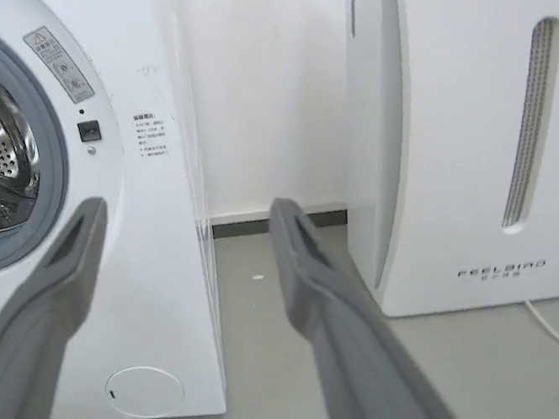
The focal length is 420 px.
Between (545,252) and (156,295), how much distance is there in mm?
639

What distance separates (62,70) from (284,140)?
0.640 m

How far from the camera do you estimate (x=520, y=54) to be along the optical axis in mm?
580

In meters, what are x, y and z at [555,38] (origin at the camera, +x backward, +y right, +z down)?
(-0.577, 0.334, -0.212)

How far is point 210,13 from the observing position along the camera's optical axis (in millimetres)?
805

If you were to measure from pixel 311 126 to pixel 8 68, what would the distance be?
695 mm

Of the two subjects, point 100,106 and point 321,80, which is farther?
point 321,80

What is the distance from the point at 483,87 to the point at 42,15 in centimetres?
54.3

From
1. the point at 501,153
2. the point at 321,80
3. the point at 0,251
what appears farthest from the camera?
the point at 321,80

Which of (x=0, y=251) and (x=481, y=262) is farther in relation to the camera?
(x=481, y=262)

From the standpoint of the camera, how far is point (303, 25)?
851 millimetres

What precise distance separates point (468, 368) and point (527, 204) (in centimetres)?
27.2

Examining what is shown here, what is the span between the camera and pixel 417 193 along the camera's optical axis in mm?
679

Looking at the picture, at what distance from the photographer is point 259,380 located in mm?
716

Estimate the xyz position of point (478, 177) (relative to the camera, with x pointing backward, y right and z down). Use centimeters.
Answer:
(-67.4, 28.0, -4.9)

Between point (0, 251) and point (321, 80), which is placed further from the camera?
point (321, 80)

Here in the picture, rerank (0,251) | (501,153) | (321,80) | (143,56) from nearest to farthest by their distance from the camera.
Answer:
(143,56), (0,251), (501,153), (321,80)

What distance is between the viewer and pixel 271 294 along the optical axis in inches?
35.24

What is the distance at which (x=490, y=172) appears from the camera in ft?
2.207

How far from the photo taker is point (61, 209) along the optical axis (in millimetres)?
451

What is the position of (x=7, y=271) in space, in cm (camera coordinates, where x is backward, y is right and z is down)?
(-47.6, -34.6, 8.3)

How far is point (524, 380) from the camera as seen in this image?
0.724 meters

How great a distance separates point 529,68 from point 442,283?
0.367m
